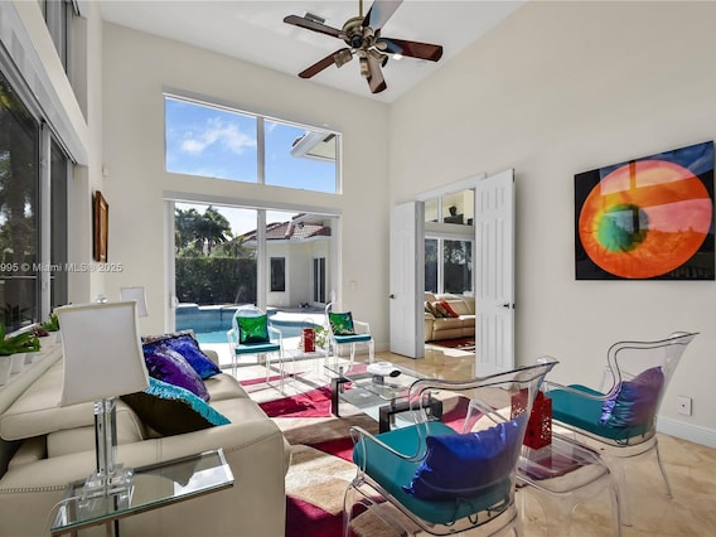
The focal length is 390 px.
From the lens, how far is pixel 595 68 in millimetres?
3441

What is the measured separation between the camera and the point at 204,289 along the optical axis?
5.00 meters

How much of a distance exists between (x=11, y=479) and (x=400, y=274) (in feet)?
16.4

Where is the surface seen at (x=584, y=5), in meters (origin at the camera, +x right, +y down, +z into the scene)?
(2.08, -2.41, 3.51)

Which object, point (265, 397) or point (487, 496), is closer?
point (487, 496)

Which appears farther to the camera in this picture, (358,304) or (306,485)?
(358,304)

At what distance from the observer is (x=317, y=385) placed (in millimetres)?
4325

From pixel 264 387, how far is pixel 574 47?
4633 mm

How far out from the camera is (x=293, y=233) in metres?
5.69

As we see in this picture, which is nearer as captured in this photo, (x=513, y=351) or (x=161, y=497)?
(x=161, y=497)

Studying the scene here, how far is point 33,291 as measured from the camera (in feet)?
8.13

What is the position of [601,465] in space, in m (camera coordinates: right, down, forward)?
(1.11, 0.90, 1.74)

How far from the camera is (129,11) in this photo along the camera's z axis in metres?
4.20

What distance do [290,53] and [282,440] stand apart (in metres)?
4.81

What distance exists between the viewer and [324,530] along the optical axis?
188 cm

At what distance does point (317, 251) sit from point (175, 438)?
4.56 meters

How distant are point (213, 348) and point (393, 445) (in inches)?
151

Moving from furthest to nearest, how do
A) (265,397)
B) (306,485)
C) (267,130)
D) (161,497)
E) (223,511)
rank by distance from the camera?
(267,130), (265,397), (306,485), (223,511), (161,497)

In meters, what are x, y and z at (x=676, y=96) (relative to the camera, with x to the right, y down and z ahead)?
(2.44, -1.32, 2.91)

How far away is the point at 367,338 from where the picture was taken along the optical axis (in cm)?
487

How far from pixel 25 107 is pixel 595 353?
452cm

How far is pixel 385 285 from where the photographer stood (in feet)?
20.6

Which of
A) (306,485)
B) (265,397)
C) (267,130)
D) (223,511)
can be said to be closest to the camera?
(223,511)
